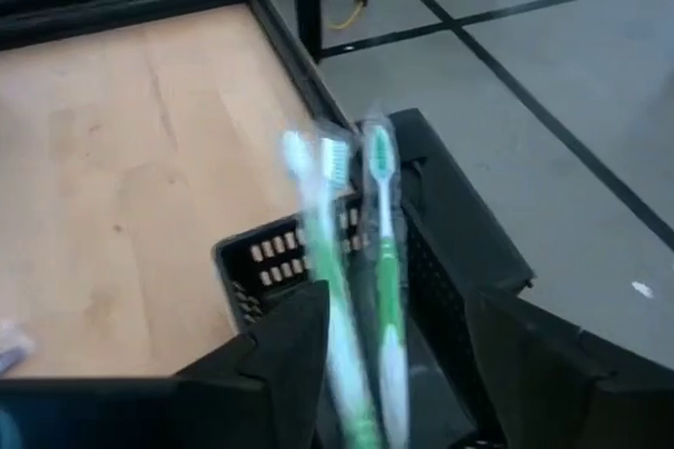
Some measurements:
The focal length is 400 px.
finger-to-toothbrush at x=393, y=366 gap: 10.9cm.
